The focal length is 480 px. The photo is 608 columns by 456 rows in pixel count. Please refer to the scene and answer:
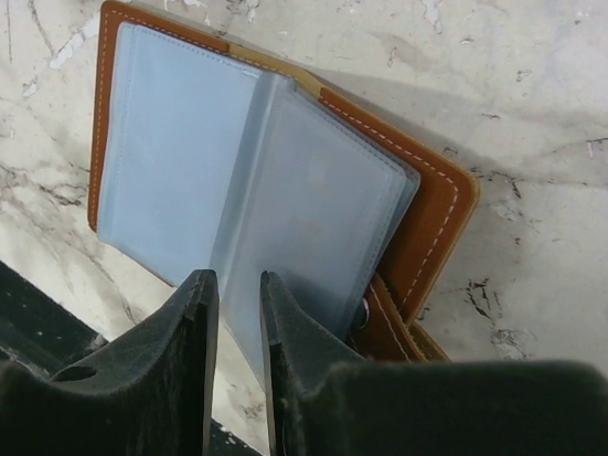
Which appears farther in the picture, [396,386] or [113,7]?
[113,7]

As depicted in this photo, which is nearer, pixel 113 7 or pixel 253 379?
pixel 113 7

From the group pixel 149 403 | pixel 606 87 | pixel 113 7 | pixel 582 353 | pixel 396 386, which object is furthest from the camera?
pixel 113 7

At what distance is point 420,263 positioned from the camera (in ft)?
0.48

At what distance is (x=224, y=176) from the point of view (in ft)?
0.52

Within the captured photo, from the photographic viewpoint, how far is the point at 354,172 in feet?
0.46

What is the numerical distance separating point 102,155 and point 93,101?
29 millimetres

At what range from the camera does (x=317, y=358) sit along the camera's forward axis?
0.08 m

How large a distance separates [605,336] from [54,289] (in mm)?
251

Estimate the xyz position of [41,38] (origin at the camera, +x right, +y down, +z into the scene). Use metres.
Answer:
(-0.117, -0.084, 0.199)

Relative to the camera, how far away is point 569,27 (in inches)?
4.84

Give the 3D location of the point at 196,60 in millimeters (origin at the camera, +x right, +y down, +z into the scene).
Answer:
(-35, -54, 151)

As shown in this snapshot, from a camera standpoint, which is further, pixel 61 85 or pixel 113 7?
pixel 61 85

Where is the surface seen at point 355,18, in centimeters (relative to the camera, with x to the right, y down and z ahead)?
(1.5, -6.2, 14.3)

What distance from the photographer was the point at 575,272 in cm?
14.1

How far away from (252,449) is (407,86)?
0.574 ft

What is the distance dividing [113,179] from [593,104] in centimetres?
15.8

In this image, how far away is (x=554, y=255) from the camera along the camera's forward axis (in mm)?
142

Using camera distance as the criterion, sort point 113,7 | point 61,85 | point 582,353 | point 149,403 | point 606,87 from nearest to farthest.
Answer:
point 149,403 → point 606,87 → point 582,353 → point 113,7 → point 61,85

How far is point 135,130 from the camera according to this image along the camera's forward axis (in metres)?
0.17

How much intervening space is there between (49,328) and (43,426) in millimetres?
270

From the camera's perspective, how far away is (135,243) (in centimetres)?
18.8
